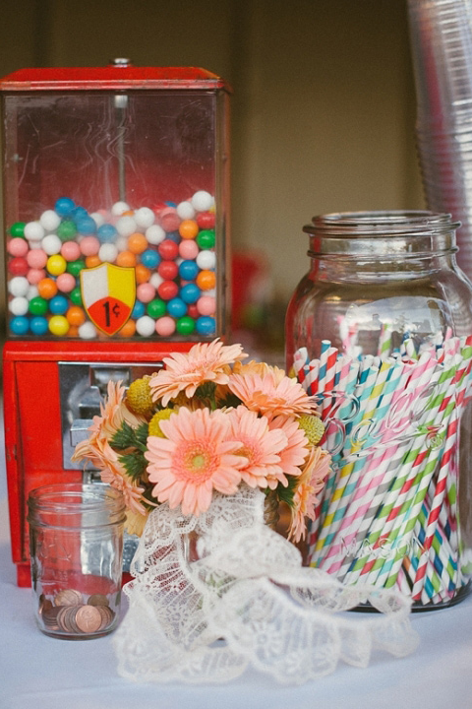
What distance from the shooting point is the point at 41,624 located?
833mm

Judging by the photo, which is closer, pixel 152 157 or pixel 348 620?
pixel 348 620

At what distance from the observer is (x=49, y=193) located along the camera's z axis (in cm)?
102

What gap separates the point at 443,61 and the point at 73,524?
2.14 ft

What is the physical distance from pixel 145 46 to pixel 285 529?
3.27 m

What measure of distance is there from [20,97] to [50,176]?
3.4 inches

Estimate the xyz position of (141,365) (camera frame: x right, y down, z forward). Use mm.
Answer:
(-98, 12, 949)

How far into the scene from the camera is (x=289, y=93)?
4.21m

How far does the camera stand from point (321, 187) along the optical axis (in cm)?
435

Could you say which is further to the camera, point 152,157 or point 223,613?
point 152,157

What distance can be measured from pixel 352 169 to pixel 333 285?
11.8 feet

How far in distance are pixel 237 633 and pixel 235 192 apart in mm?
3659

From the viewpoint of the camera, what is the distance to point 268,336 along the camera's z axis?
11.9 feet

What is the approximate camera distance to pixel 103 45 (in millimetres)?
3814

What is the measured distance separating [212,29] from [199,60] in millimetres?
146

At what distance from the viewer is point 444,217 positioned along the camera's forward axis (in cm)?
92

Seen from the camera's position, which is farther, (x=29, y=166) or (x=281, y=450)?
(x=29, y=166)

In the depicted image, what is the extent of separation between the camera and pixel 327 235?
0.91m

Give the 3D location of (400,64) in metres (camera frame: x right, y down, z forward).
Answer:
(0.79, -1.39, 4.41)

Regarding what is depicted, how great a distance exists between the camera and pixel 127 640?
738mm

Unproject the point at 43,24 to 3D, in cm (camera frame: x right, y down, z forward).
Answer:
(-77, -133, 372)
